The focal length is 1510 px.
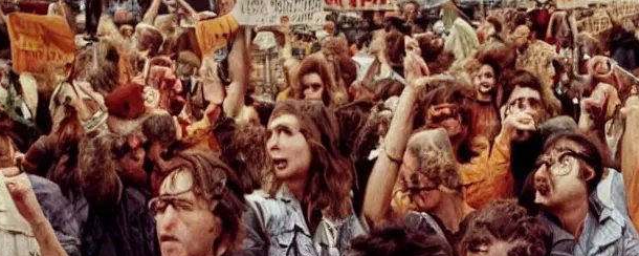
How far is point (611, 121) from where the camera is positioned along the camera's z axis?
849cm

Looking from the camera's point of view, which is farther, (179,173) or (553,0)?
(553,0)

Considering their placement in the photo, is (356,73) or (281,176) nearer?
(281,176)

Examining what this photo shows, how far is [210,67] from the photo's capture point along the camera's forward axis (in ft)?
31.2

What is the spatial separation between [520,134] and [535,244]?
2.15m

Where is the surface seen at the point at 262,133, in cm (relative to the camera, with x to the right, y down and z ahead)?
(-25, 3, 663)

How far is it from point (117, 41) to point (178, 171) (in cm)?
642

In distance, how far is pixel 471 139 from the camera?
7.02m

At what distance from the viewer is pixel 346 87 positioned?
10.1 metres

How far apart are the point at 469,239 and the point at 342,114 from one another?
3.39 meters

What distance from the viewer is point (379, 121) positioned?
7.77m

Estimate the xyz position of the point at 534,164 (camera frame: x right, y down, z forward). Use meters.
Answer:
(0.97, 0.16, 6.82)

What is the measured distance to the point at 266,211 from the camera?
5757 mm

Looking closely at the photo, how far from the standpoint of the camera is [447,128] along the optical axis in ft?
21.9

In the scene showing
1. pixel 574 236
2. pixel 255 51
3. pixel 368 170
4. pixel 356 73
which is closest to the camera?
pixel 574 236

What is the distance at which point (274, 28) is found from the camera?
1491 cm

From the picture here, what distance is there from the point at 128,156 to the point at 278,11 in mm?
5934

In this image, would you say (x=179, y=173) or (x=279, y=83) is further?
(x=279, y=83)

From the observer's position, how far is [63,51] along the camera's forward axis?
27.4 ft

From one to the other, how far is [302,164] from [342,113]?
91.4 inches

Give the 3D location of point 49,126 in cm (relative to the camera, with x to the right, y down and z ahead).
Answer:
(-139, -1, 782)

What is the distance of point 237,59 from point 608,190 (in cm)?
402

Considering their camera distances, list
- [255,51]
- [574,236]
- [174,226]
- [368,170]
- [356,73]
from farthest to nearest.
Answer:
[255,51] > [356,73] > [368,170] > [574,236] > [174,226]
